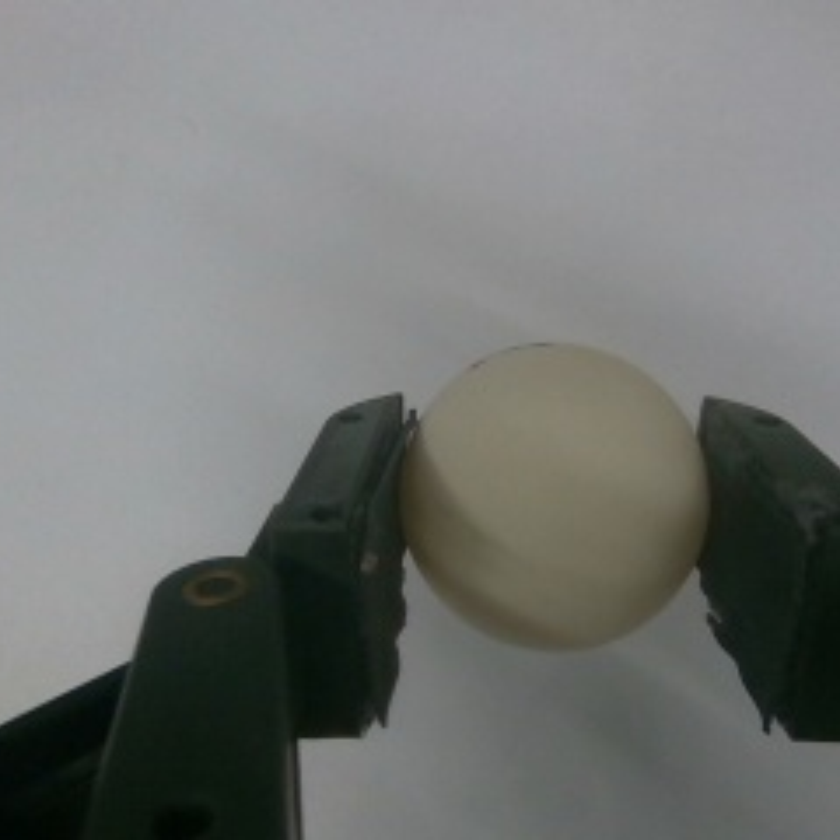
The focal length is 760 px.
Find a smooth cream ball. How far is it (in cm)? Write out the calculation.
Location: (554, 481)
Edges: (404, 498), (705, 498)
Apparent size = 705 - 404 = 301 px
Real size ≈ 3.6 cm
Distance from the camera = focal length * real size / apparent size = 760 * 3.6 / 301 = 9.1 cm
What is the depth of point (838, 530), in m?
0.070
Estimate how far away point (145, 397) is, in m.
0.181
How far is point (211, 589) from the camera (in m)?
0.070
